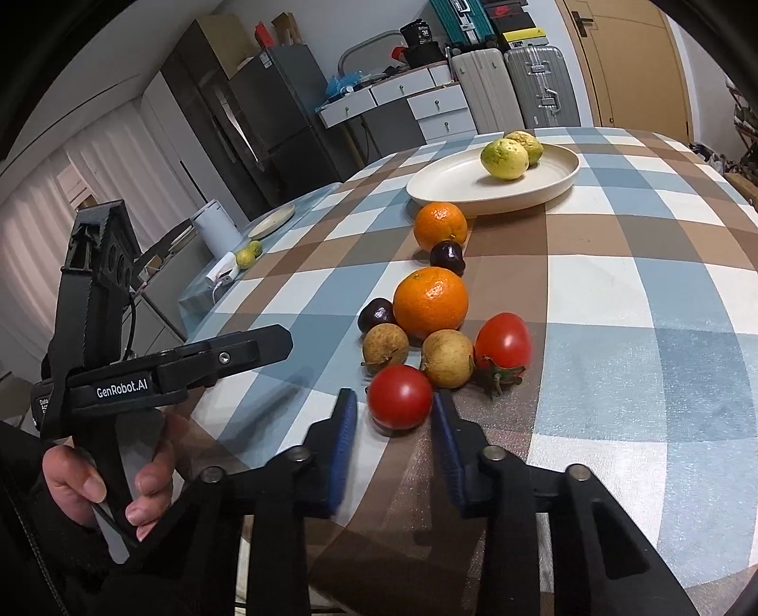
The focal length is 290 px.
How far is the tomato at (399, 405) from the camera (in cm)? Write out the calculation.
True size ≈ 2.9 cm
Opposite edges: (399, 364), (399, 429)
Size in pixels = 429 − 364 = 65 px
Distance from the camera = focal length × true size ÷ size in pixels = 290 × 2.9 ÷ 65 = 12.9 cm
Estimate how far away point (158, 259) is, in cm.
103.6
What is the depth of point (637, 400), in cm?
9.4
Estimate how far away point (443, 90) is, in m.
1.281
